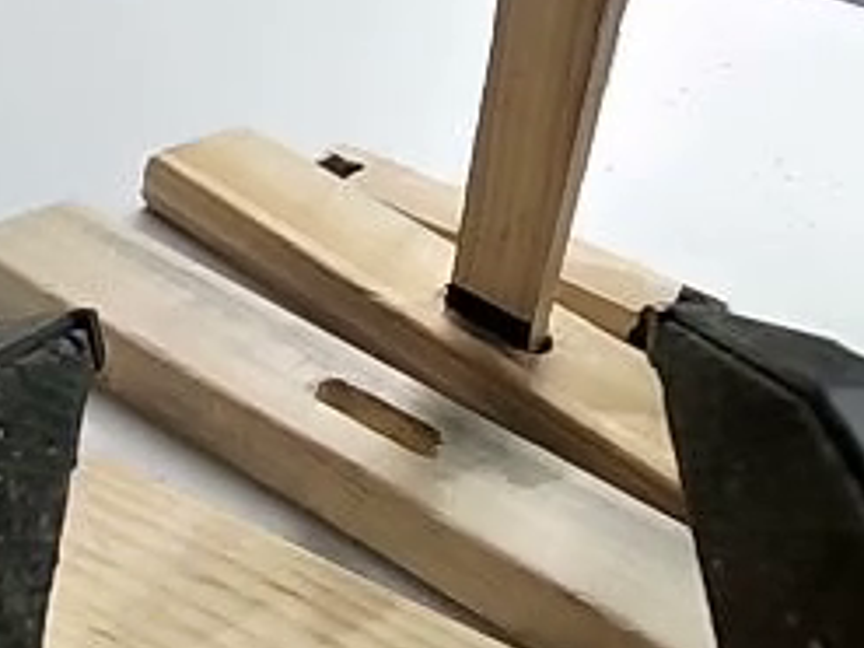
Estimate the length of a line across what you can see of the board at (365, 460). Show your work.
Physical size ≈ 3.5 cm
Opposite edges: (333, 522), (409, 380)
Apparent size = √((409 - 333)² + (522 - 380)²) = 161 px
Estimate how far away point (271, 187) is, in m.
0.28
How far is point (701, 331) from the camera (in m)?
0.09
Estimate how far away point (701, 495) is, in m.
0.09
